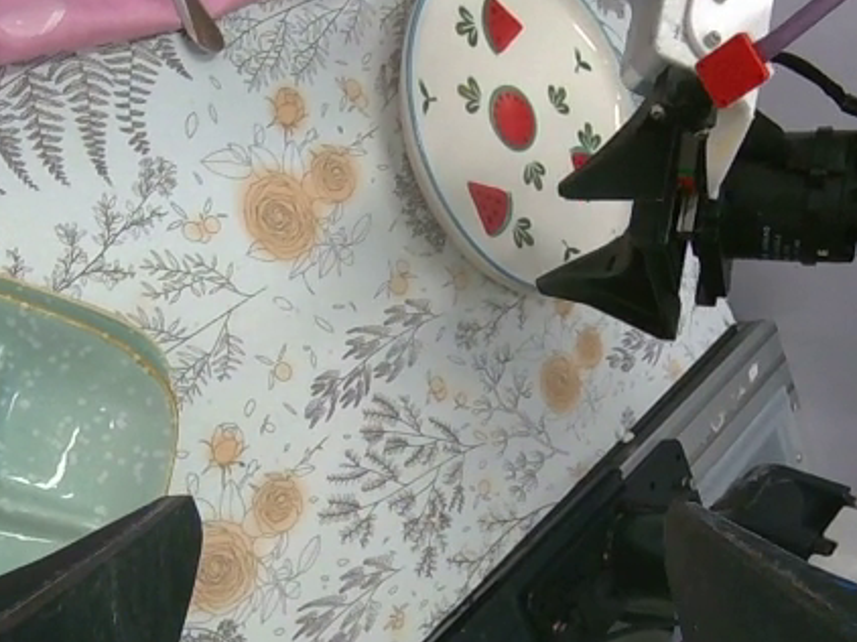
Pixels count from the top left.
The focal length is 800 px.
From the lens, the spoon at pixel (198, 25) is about 36.1 centimetres away.
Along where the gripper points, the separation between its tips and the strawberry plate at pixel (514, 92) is 38.3 centimetres.
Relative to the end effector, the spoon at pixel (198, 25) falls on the left.
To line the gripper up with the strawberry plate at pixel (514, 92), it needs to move 4.6 centimetres right.
